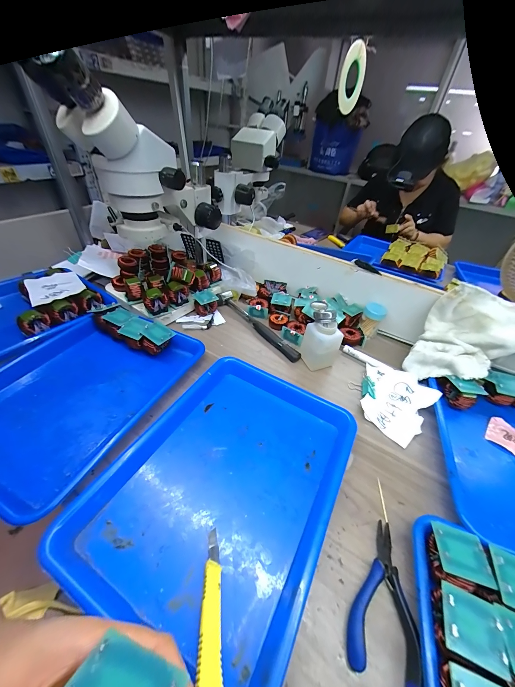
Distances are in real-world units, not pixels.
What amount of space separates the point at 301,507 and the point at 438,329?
16.76 inches

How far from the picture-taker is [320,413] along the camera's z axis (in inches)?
16.15

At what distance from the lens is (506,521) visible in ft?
1.078

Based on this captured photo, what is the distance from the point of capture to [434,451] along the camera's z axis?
391mm

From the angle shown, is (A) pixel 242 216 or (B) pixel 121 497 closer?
(B) pixel 121 497

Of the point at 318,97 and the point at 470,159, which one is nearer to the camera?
the point at 470,159

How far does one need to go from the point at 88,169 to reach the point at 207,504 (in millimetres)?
1643

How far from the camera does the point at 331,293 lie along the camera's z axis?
631mm

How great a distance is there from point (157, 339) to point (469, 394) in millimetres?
546

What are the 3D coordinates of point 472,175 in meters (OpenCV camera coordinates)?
(1.259, -0.982, 1.514)

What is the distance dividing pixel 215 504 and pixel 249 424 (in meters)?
0.119

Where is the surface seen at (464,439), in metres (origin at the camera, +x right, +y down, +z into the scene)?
(0.333, 0.154, 0.416)

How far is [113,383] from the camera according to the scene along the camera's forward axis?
0.440 metres

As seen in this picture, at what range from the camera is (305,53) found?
1.502 meters

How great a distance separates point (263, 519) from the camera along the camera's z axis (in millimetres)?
306

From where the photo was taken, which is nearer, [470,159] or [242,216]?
[242,216]

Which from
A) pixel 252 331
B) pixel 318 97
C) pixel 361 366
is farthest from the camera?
pixel 318 97

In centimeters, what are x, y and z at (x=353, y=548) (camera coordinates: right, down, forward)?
(11.0, 23.4, 29.6)

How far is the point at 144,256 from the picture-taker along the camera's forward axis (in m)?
0.634

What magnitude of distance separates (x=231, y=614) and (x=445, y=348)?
0.506m

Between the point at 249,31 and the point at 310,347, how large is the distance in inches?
31.16

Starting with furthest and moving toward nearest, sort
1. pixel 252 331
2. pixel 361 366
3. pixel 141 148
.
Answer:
1. pixel 252 331
2. pixel 361 366
3. pixel 141 148

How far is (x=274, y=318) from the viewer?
23.32 inches
